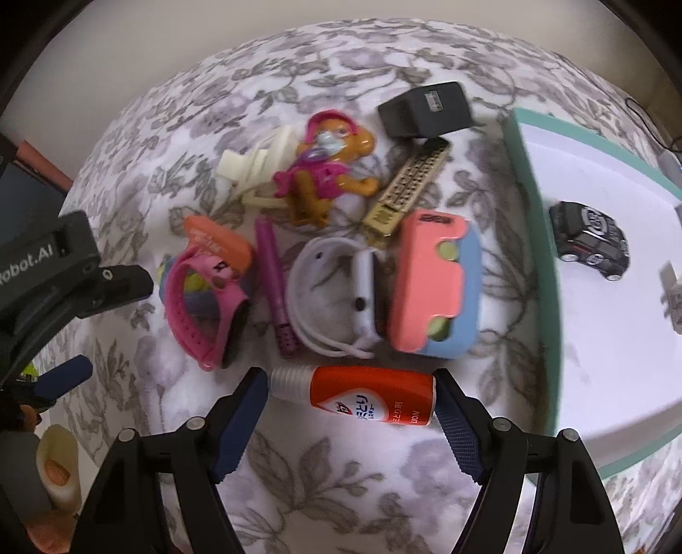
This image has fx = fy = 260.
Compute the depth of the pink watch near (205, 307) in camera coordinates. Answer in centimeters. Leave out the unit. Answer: 13.2
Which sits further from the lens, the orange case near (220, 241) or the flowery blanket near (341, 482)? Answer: orange case
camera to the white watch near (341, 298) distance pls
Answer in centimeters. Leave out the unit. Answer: 13.5
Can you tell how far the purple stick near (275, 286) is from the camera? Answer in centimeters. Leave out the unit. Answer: 12.7
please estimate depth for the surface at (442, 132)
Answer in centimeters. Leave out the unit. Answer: 11.5
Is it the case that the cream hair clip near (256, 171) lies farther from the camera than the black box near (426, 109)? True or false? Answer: True
